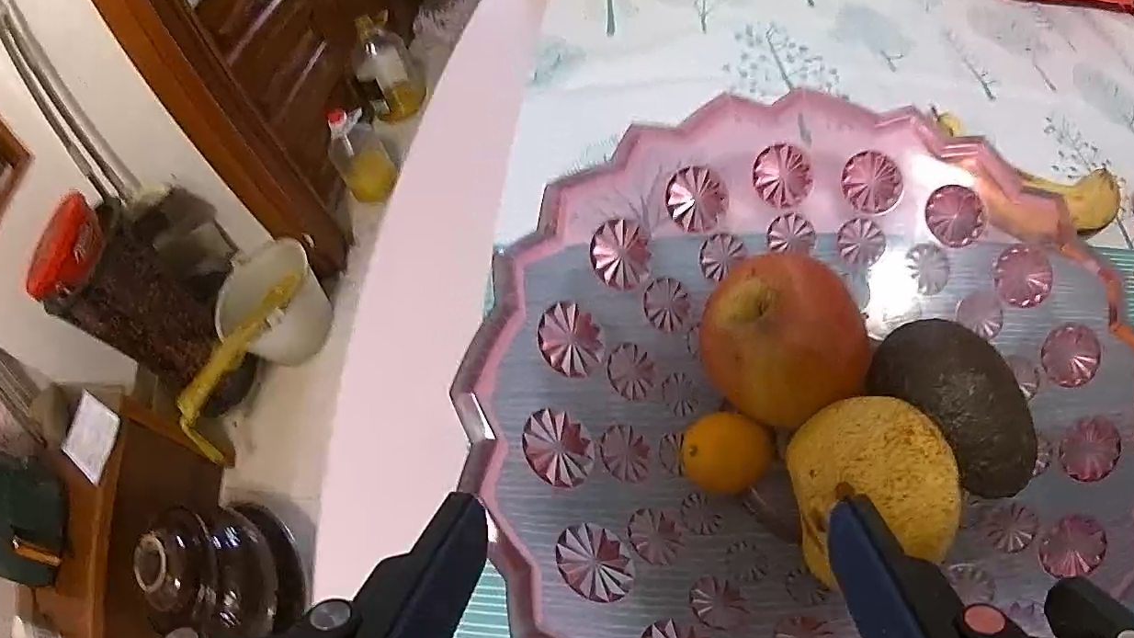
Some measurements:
Question: To reach the red apple, which way would the dark avocado need to slide across the image, right or left?
Answer: Left

Question: To reach the small orange at pixel (726, 452), does the banana need to go left or right, judging by the image?
Answer: Left

Question: Horizontally in the photo, is the path from the yellow pear to the banana to the right or to the left?
Answer: Right

Question: Estimate the width of the small orange at pixel (726, 452): is it above 2 centimeters? Write 1 for yes and 0 for no.
Answer: 1

